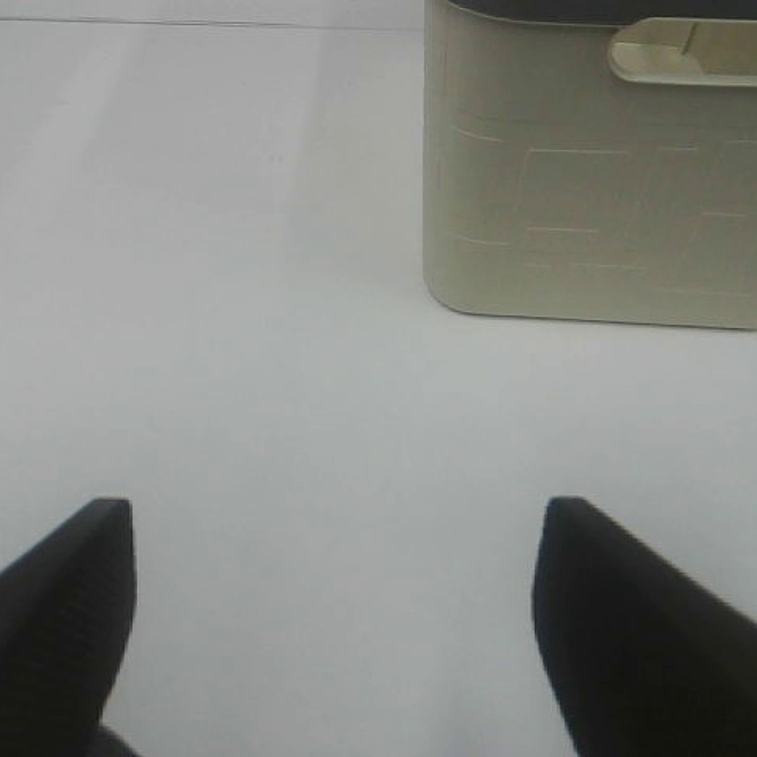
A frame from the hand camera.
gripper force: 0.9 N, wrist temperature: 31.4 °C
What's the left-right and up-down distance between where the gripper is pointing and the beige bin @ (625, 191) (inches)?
right: 5.6 in / up: 0.4 in
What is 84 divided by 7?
84 divided by 7 is 12.
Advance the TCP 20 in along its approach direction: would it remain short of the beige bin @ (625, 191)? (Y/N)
N
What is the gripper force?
The gripper force is 0.9 N.
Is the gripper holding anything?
No, there is nothing between the gripper's fingers.
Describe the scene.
A beige plastic container with a dark top edge sits on a plain white surface at the upper right, partly cut off by the frame. Two dark gripper fingers reach in from the bottom corners. The rest of the surface is mostly empty.
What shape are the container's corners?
The container's visible corners are rounded.
